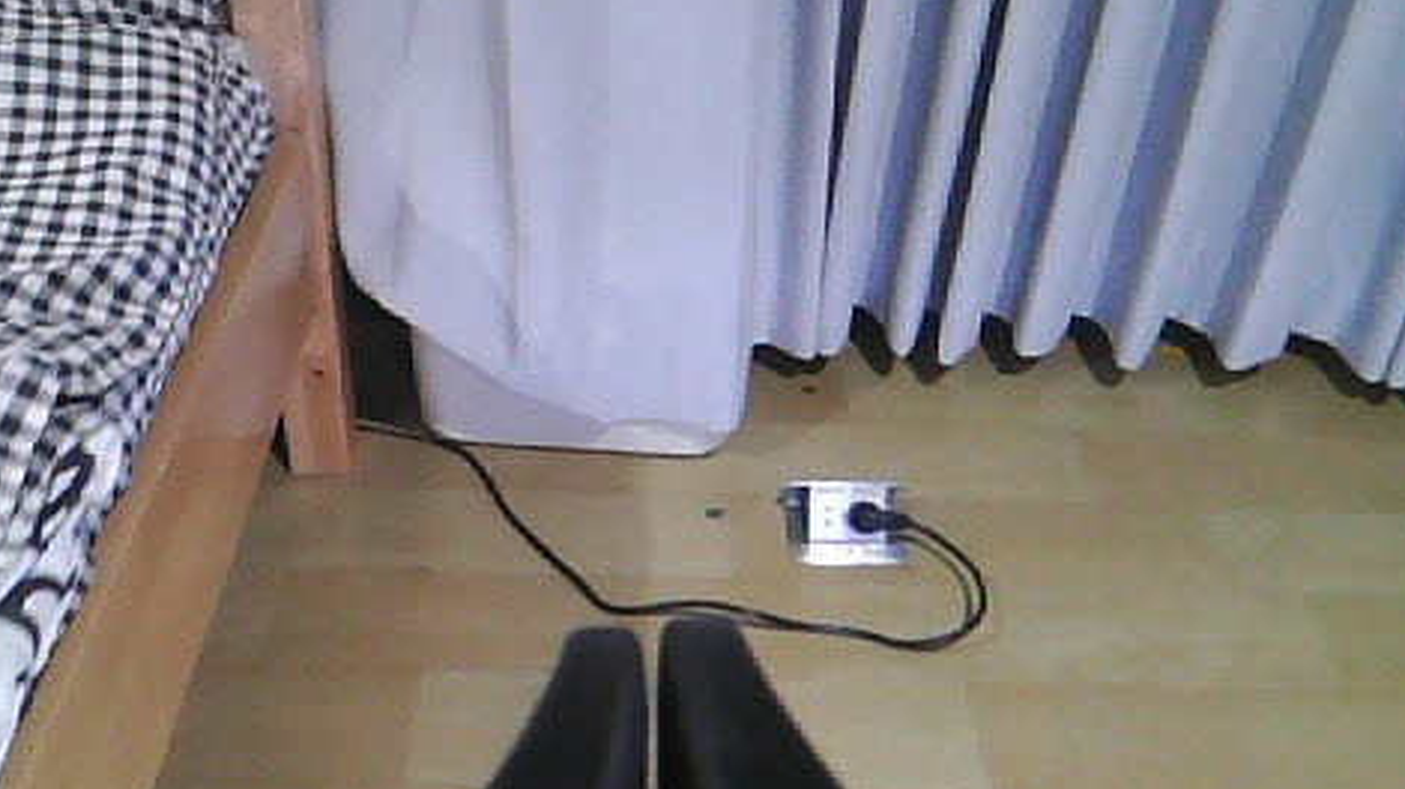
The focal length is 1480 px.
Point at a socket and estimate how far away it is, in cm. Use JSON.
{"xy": [817, 506], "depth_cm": 153.2}
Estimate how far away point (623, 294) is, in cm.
148.4
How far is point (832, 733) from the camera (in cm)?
131.7
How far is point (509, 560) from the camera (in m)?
1.482
